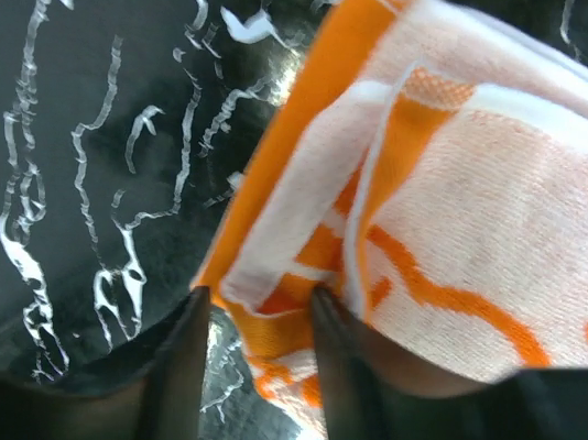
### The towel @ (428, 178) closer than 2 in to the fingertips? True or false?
false

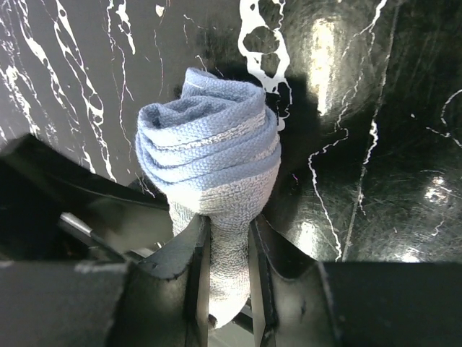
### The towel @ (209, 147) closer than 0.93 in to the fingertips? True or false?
false

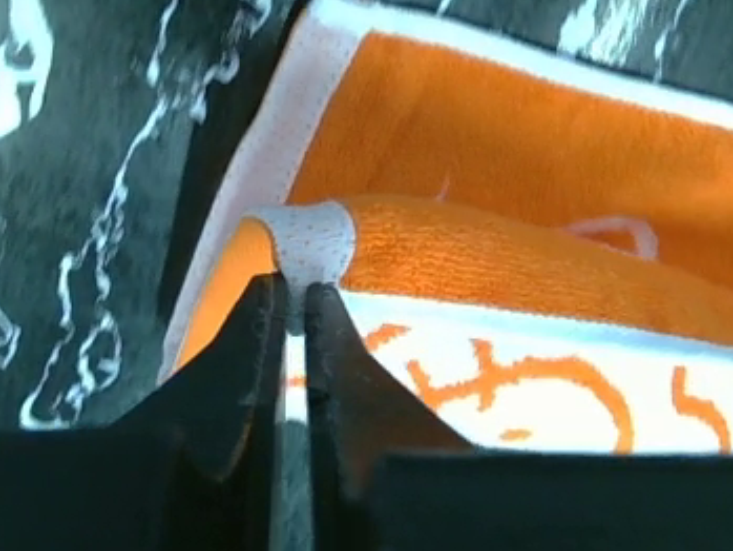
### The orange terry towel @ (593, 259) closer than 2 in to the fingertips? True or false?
false

